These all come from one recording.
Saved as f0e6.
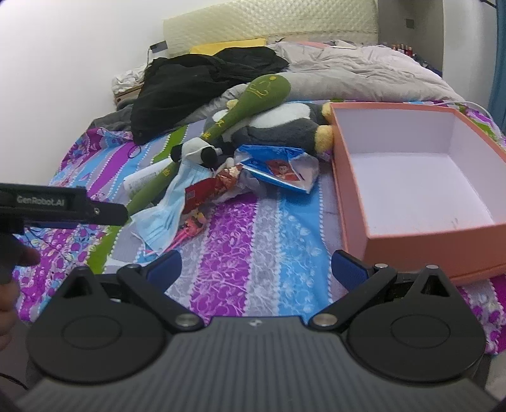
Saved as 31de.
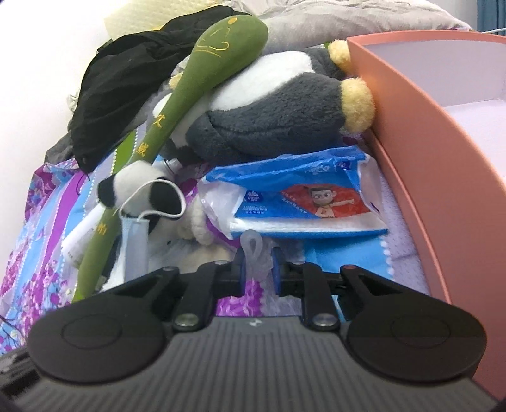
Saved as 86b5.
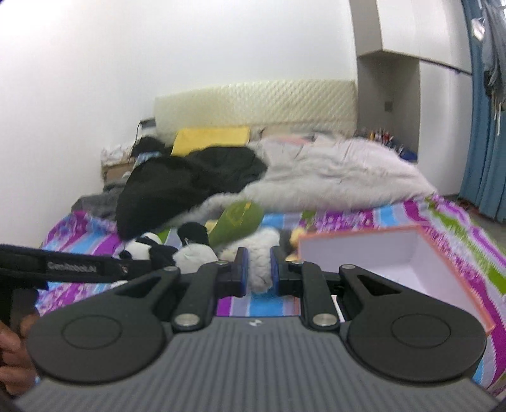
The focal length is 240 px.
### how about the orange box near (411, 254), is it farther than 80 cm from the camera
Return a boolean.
false

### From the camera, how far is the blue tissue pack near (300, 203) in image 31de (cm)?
17.8

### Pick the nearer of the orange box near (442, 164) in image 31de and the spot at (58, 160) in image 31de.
orange box near (442, 164) in image 31de

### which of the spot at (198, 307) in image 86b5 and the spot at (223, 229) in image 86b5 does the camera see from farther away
spot at (223, 229) in image 86b5

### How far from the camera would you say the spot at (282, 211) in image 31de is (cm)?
17.7

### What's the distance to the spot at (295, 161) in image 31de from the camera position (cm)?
17.4

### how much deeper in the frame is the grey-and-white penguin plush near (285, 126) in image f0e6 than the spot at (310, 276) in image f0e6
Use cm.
14.5

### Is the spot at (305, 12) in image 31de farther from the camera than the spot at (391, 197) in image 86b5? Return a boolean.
false

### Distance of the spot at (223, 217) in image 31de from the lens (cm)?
18.3

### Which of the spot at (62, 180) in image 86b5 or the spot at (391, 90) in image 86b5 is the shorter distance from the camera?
spot at (62, 180) in image 86b5

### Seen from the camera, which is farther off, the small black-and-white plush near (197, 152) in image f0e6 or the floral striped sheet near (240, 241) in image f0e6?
small black-and-white plush

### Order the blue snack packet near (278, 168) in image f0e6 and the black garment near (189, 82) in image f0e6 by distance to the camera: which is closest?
blue snack packet

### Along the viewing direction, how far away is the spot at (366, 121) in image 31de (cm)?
18.7

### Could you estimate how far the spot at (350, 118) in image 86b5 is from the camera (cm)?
190.8

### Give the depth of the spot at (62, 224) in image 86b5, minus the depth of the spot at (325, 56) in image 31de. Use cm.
53.2

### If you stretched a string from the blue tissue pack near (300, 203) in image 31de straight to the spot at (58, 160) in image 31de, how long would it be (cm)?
83.9

